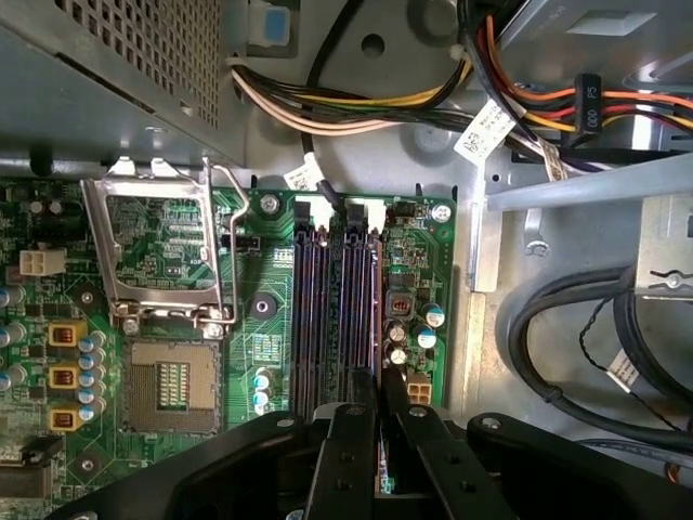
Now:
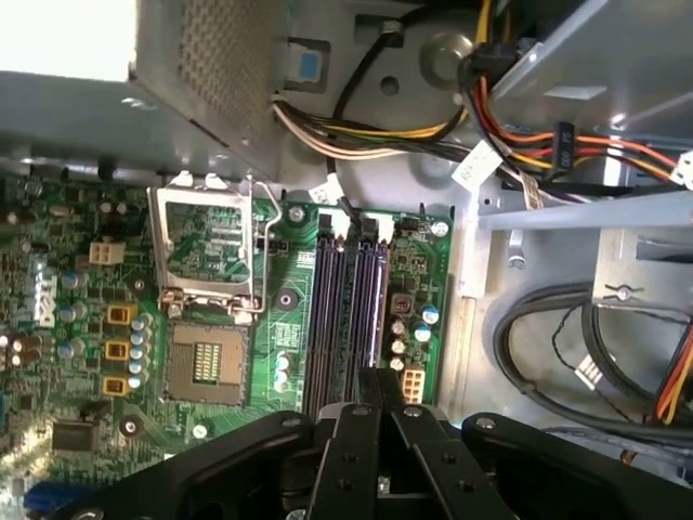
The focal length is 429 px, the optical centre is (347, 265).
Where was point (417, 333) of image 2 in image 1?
[420, 338]
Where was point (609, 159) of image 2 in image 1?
[639, 119]
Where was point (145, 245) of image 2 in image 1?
[91, 250]
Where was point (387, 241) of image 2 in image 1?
[378, 230]
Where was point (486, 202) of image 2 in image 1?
[495, 178]
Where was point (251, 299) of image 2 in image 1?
[220, 308]
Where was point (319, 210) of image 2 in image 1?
[296, 198]
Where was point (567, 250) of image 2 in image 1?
[591, 231]
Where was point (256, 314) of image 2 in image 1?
[227, 326]
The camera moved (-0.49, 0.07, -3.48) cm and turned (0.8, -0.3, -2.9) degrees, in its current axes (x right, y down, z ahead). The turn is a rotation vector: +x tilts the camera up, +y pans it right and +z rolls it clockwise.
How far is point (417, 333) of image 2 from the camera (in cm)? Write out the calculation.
Same point in image 1: (420, 338)
Lens distortion: small
With the camera's turn undone = (420, 338) rotated by (-0.8, 0.3, 2.9) degrees = (419, 348)
Parallax in y = 348 - 333 = 15 px
Pixels from centre = 348 - 265 = 83 px
Depth = (focal length * move down - pixels from centre * move ahead) / parallax = (429 * 0.07 - 83 * (-3.48)) / 15 = (30.03 - (-288.84)) / 15 = 318.87 / 15 = 21.3 cm
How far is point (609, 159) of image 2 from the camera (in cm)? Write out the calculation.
Same point in image 1: (639, 119)
Lens distortion: small
With the camera's turn undone = (639, 119) rotated by (-0.8, 0.3, 2.9) degrees = (648, 140)
Parallax in x = 648 - 609 = 39 px
Pixels from centre = 648 - 347 = 301 px
Depth = (focal length * move right - pixels from centre * move ahead) / parallax = (429 * (-0.49) - 301 * (-3.48)) / 39 = (-210.21 - (-1047.48)) / 39 = 837.27 / 39 = 21.5 cm
